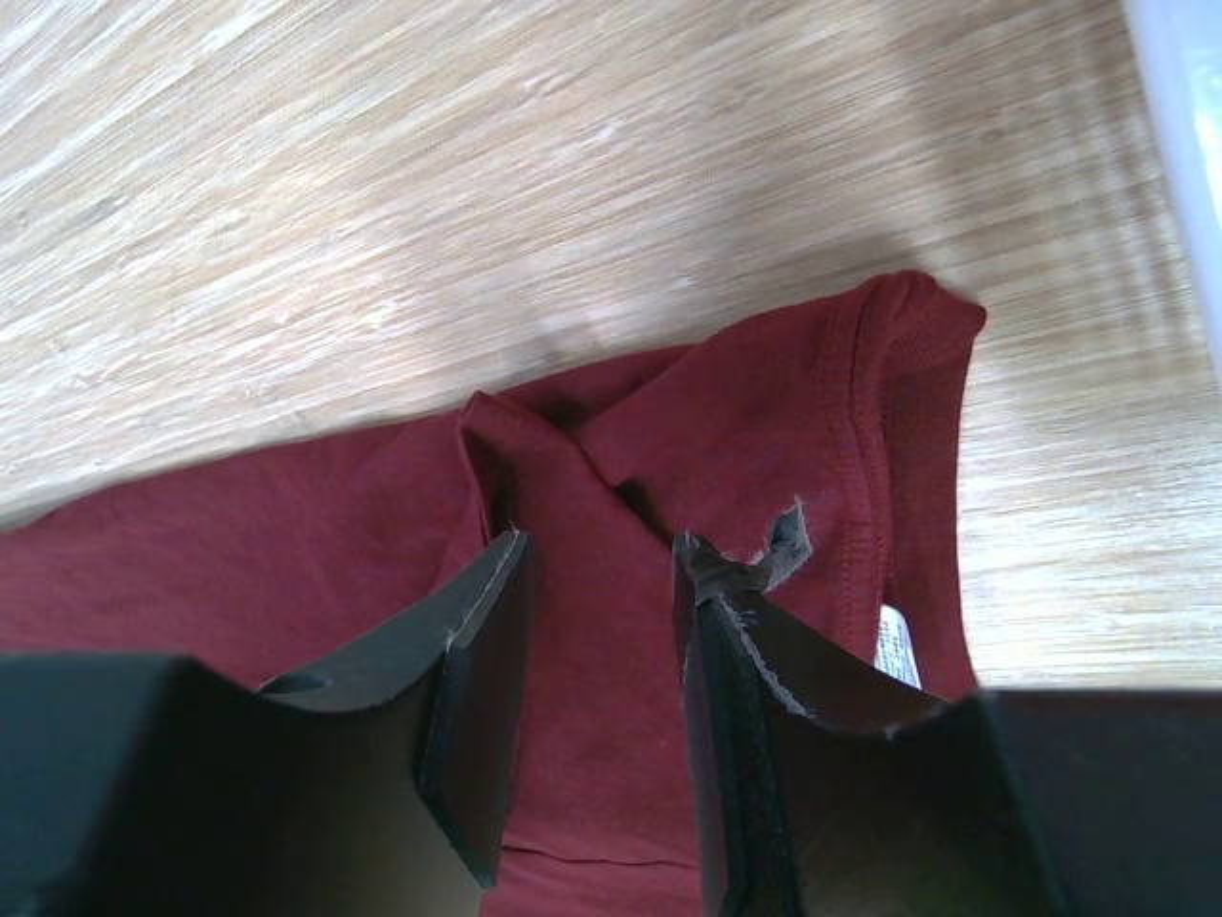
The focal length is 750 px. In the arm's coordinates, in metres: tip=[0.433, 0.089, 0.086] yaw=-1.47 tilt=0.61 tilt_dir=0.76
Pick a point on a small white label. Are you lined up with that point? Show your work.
Small white label: at (902, 660)
Where the gripper would land if lowered vertically: (682, 456)
Offset right in the image ≈ 0.061 m
Offset up in the image ≈ -0.050 m
Image right, in the arm's axes = (cos(yaw), sin(yaw)) = (cos(-1.47), sin(-1.47)) = (0.101, -0.995)
Image up, in the arm's axes = (-sin(yaw), cos(yaw)) = (0.995, 0.101)
Move = offset right · image right + offset up · image up = 0.061 · (0.101, -0.995) + (-0.050) · (0.995, 0.101) = (-0.044, -0.066) m
New position = tip + move = (0.433, 0.089) + (-0.044, -0.066) = (0.389, 0.023) m
Distance to move = √((-0.044)² + (-0.066)²) = 0.079 m
Lined up (within 0.02 m)? 0.079 ≥ 0.02, so no
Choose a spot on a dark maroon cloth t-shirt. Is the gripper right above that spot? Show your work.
Dark maroon cloth t-shirt: at (243, 562)
Where the gripper would land if lowered vertically: (682, 456)
Offset right in the image ≈ -0.191 m
Offset up in the image ≈ -0.085 m
Image right, in the arm's axes = (cos(yaw), sin(yaw)) = (cos(-1.47), sin(-1.47)) = (0.101, -0.995)
Image up, in the arm's axes = (-sin(yaw), cos(yaw)) = (0.995, 0.101)
Move = offset right · image right + offset up · image up = -0.191 · (0.101, -0.995) + (-0.085) · (0.995, 0.101) = (-0.104, 0.181) m
New position = tip + move = (0.433, 0.089) + (-0.104, 0.181) = (0.329, 0.270) m
Distance to move = √((-0.104)² + 0.181²) = 0.209 m
Lined up (within 0.02 m)? 0.209 ≥ 0.02, so no
